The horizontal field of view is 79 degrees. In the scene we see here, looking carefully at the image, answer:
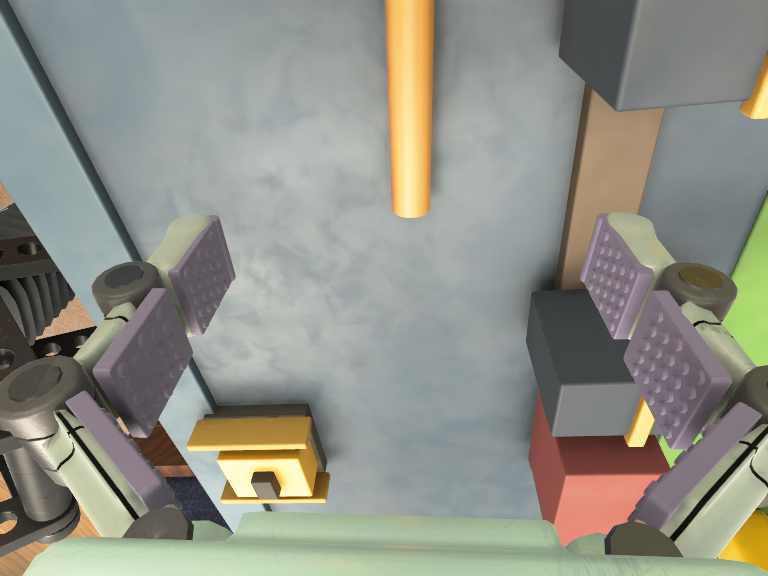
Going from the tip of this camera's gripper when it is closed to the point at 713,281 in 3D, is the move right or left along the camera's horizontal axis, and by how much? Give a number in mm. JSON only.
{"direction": "right", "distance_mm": 65}

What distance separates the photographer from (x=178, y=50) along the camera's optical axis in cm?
25.5

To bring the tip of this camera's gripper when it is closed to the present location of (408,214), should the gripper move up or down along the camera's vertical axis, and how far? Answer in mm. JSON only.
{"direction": "up", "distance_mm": 32}

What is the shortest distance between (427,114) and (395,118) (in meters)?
0.017

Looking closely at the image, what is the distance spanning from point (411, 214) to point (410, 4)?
0.110 meters

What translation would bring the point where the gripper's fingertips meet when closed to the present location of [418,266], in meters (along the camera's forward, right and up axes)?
(0.198, 0.019, 0.003)

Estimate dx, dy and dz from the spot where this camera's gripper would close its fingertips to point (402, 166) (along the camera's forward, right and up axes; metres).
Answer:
(0.127, 0.004, 0.056)

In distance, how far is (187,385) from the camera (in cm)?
41.8

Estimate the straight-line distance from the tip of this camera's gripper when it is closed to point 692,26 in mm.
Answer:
118

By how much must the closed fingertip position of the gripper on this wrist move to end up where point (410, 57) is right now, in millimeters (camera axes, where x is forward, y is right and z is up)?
(90, 7, 100)

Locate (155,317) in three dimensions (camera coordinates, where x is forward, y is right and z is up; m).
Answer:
(0.104, -0.051, -0.007)

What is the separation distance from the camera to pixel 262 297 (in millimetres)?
362

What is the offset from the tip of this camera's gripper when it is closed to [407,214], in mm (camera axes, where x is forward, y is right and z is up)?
(145, 8, 32)

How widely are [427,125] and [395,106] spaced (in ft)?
0.067

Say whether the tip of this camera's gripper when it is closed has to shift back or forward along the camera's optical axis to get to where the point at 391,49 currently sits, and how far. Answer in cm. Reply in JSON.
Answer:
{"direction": "forward", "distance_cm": 9.2}

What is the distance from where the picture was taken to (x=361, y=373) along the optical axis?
41.2 cm

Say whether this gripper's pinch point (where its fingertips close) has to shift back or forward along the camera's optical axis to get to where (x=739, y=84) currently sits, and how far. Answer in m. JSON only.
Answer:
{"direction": "forward", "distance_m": 0.021}

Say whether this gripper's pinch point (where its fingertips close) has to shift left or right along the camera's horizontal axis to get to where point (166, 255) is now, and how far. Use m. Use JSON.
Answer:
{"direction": "left", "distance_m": 0.061}

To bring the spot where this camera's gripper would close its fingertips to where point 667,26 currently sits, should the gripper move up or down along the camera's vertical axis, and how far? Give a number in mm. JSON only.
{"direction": "up", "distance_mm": 71}

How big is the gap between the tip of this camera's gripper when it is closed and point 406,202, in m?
0.145
